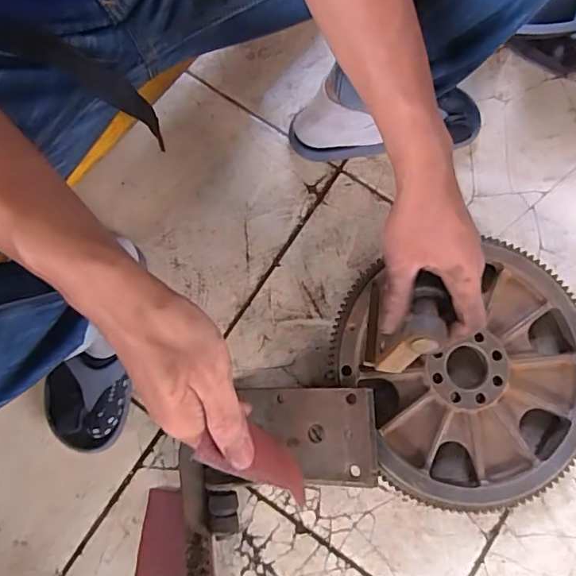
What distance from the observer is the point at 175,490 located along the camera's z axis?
65.0 centimetres

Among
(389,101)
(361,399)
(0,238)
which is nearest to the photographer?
(0,238)

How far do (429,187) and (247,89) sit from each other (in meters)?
0.435

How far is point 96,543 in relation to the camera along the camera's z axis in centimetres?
64.5

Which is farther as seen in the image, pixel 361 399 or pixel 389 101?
pixel 361 399

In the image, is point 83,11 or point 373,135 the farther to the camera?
point 373,135

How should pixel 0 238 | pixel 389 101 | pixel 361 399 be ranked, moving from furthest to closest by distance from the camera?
1. pixel 361 399
2. pixel 389 101
3. pixel 0 238

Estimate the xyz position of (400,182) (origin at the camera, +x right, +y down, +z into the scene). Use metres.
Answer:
(0.084, -0.080, 0.375)

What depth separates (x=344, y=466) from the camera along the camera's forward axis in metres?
0.598

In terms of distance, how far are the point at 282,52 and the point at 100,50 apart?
37.6 centimetres

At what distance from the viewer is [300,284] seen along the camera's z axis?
0.682 m

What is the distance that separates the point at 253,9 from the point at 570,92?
525 millimetres

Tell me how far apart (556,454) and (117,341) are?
54.5 centimetres

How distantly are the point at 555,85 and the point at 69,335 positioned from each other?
0.710m

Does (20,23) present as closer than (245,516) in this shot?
Yes

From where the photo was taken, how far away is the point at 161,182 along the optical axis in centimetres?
69.9

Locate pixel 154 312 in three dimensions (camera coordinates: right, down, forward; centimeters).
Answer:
(-7.3, 1.3, 28.6)

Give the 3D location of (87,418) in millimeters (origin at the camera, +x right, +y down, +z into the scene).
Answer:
(-234, 150, 619)

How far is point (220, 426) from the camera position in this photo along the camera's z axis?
29.5 cm

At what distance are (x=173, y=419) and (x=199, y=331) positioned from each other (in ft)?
0.165

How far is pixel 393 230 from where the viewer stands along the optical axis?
383 mm

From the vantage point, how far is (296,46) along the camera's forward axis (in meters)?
0.711

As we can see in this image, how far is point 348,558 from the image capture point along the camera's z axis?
645mm
